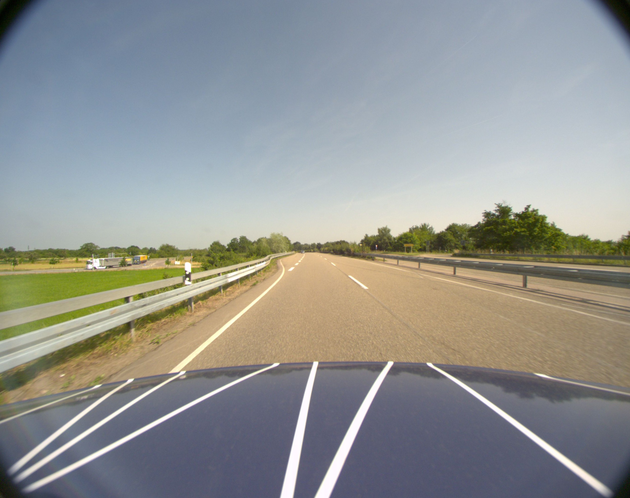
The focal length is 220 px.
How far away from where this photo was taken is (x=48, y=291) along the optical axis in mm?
38875

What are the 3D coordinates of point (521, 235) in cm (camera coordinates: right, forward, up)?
(2800, 3017, 210)

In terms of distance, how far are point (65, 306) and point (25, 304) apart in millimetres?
6959

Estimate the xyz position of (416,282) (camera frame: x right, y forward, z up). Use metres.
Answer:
(4.54, 10.02, -1.39)

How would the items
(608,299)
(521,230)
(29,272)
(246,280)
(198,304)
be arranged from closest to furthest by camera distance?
1. (198,304)
2. (608,299)
3. (246,280)
4. (521,230)
5. (29,272)

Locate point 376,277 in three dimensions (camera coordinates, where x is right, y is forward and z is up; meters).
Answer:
(3.28, 12.15, -1.41)

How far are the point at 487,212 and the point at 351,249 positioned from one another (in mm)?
23328

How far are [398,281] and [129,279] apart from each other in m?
67.4

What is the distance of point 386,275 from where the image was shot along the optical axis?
12.8 metres

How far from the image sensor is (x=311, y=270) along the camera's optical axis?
1730cm

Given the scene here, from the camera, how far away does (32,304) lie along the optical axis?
2888 cm

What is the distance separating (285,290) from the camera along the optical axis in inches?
354

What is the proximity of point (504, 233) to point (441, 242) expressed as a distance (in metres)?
50.5

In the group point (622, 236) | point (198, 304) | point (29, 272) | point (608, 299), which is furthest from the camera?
point (29, 272)

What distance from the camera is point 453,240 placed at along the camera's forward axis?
257 feet

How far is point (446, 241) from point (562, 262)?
63.5m

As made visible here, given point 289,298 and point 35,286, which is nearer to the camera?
point 289,298

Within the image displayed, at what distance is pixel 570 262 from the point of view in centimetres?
1945

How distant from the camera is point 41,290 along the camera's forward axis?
40.7 m

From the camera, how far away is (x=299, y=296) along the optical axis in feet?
25.2

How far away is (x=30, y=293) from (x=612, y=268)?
72.5m

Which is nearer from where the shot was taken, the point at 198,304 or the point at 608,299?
the point at 198,304
